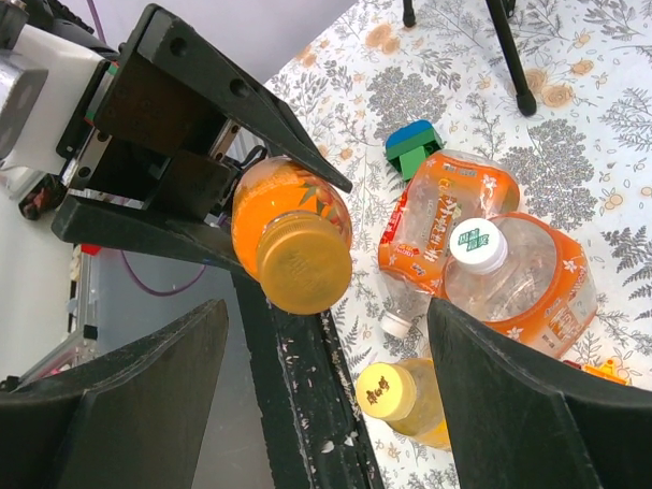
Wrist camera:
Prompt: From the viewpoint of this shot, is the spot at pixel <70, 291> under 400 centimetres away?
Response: yes

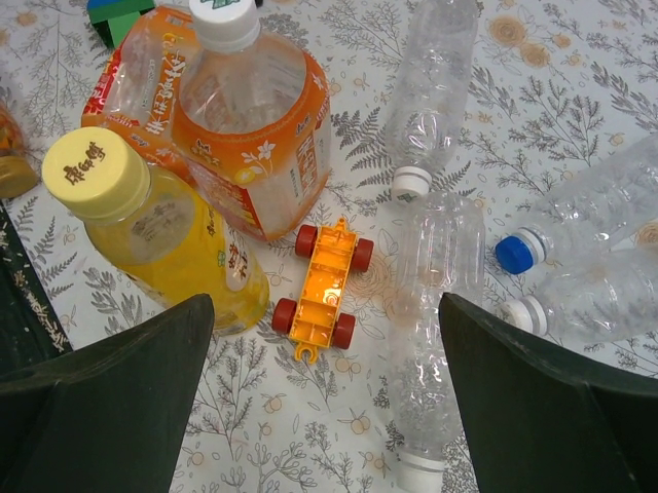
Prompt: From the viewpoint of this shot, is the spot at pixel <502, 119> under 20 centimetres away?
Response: no

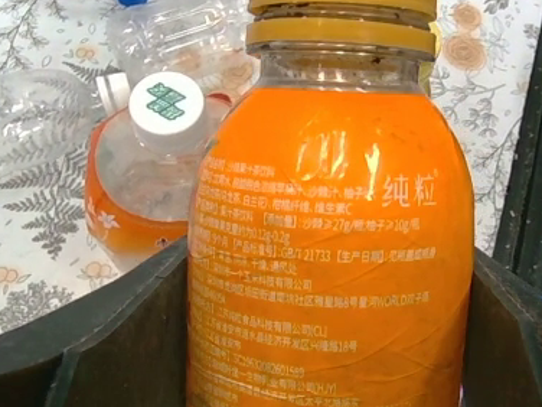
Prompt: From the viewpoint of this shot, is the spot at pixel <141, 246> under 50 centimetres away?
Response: yes

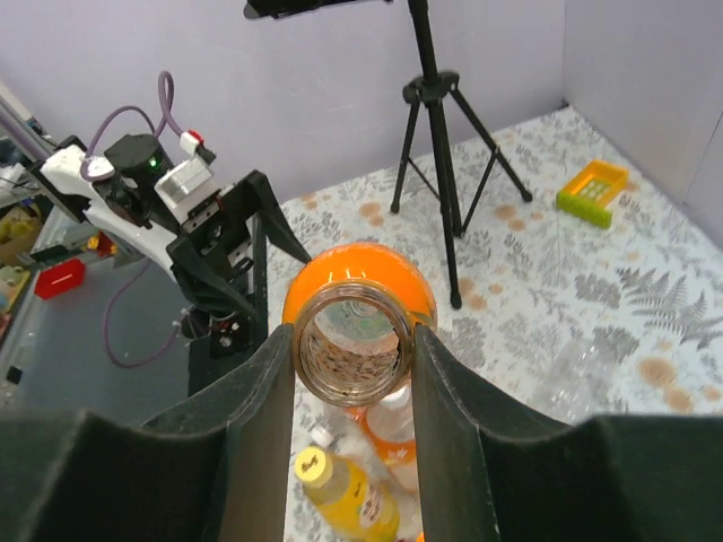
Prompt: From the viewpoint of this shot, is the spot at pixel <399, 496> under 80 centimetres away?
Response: yes

